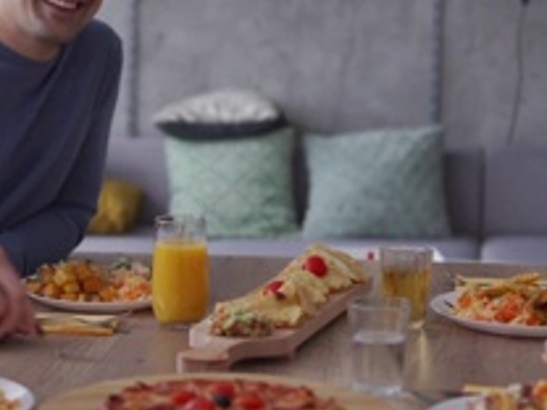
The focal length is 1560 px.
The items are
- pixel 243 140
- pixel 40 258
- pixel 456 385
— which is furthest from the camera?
pixel 243 140

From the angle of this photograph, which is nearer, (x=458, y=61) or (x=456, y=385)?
(x=456, y=385)

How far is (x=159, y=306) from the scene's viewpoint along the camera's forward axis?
213cm

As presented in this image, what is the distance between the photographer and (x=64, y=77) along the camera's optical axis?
9.01 ft

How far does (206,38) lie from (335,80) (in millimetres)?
477

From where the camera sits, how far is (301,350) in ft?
6.61

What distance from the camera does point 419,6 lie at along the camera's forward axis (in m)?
5.51

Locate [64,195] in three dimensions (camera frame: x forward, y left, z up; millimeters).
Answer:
(2807, 378, 17)

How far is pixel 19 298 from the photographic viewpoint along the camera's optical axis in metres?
1.47

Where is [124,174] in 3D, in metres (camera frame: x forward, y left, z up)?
(5.36, 0.51, 0.10)

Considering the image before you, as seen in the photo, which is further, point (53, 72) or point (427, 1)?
point (427, 1)

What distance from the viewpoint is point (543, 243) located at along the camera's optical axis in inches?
200

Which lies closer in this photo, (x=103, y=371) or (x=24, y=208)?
(x=103, y=371)

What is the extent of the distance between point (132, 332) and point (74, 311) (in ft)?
0.49

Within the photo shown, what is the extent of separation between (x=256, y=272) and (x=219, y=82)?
3083 mm

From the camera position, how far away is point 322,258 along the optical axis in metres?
2.28

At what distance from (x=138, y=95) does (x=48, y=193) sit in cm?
288

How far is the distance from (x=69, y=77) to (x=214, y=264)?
1.43 feet

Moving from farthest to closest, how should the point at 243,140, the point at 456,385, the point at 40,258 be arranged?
the point at 243,140 → the point at 40,258 → the point at 456,385

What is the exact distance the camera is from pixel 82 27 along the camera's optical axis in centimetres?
272

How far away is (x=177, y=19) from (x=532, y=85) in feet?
4.10

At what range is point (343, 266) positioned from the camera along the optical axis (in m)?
2.32

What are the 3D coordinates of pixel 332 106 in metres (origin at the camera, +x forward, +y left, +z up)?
(5.57, -0.20, 0.35)
